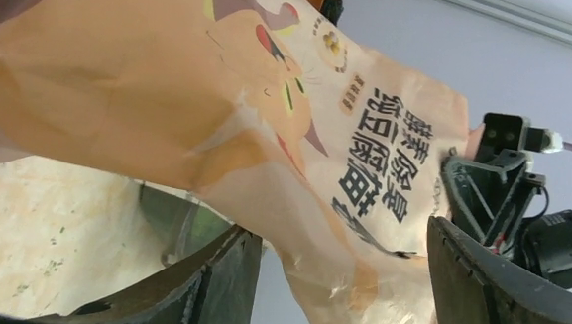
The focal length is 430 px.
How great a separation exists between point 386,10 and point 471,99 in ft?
0.806

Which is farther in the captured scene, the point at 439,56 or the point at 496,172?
the point at 439,56

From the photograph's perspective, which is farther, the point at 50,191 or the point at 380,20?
the point at 380,20

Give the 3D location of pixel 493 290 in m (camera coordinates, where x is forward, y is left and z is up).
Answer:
(0.079, -0.041, -0.025)

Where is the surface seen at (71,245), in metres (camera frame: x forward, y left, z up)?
(0.348, 0.162, -0.064)

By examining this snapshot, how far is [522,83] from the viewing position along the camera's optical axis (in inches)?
30.50

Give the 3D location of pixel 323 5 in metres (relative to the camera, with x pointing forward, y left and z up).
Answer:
(0.604, -0.054, 0.220)

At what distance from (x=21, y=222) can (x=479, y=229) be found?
1.039 feet

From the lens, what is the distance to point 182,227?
375 millimetres

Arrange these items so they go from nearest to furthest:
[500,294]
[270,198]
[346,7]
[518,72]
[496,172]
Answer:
[500,294], [270,198], [496,172], [518,72], [346,7]

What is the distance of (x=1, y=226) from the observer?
27.6 centimetres

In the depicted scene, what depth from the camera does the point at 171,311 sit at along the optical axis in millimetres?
76

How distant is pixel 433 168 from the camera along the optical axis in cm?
28.9

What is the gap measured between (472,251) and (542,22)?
836mm

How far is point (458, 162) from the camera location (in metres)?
0.299

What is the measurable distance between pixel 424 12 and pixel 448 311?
0.823m

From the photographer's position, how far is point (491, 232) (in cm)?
32.0

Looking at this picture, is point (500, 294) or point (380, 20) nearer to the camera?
point (500, 294)

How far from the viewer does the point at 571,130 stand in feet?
2.455

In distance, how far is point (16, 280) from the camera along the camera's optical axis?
305 mm

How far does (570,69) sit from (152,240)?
78.8cm

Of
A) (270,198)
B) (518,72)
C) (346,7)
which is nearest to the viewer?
(270,198)
